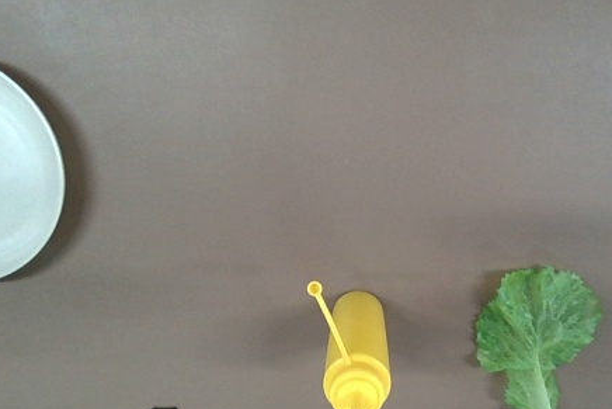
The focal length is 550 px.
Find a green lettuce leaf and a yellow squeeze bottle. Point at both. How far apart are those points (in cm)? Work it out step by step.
Green lettuce leaf: at (542, 315), depth ~ 50.3 cm
Yellow squeeze bottle: at (355, 377), depth ~ 36.6 cm
Offset in the image plane ~ 16.8 cm
Depth offset = 50.3 - 36.6 = 13.7 cm
Distance = sqrt(offset in the image plane**2 + depth offset**2) = sqrt(16.8**2 + 13.7**2) = 21.7 cm
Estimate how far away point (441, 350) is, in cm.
52.7
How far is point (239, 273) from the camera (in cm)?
50.1
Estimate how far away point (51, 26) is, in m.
0.447
